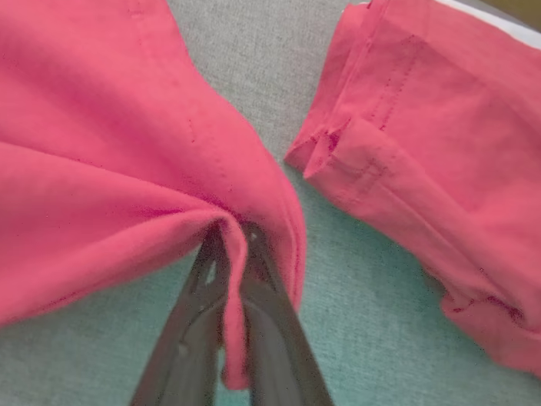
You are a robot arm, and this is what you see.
Depth reading at the spot at 133,119?
(a) 5 centimeters
(b) 12 centimeters
(c) 19 centimeters
(d) 8 centimeters
b
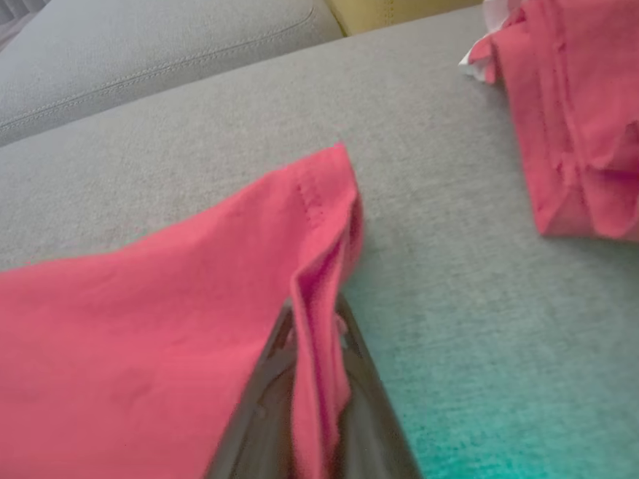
Depth reading at the spot at 259,420?
(a) 6 centimeters
(b) 12 centimeters
(c) 3 centimeters
(d) 21 centimeters
a
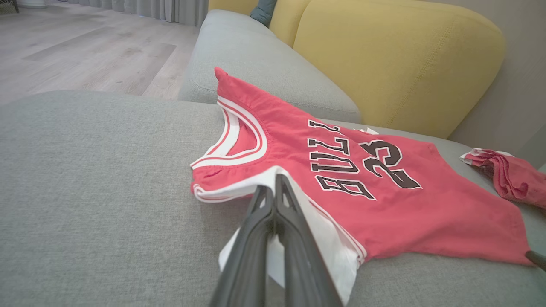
Depth reading at the spot at 378,79?
(a) 68 centimeters
(b) 120 centimeters
a
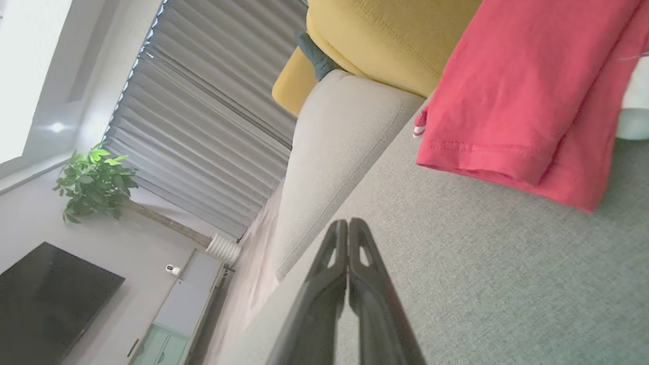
Depth reading at the spot at 559,126?
(a) 3 centimeters
(b) 6 centimeters
(c) 1 centimeter
(d) 14 centimeters
d
